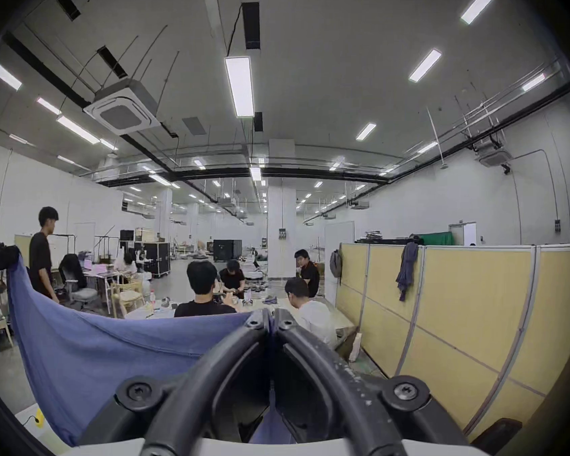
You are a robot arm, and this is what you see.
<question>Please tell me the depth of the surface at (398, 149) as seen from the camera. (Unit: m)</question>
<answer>6.80</answer>
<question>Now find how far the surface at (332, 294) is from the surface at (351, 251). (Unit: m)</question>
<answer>1.06</answer>
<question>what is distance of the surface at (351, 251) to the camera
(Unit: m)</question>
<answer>2.80</answer>
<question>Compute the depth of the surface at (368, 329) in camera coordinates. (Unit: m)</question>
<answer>1.98</answer>
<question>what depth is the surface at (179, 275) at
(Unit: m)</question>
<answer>6.35</answer>
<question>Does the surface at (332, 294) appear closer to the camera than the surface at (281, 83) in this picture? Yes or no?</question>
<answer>Yes.</answer>
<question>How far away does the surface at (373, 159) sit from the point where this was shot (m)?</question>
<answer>7.48</answer>
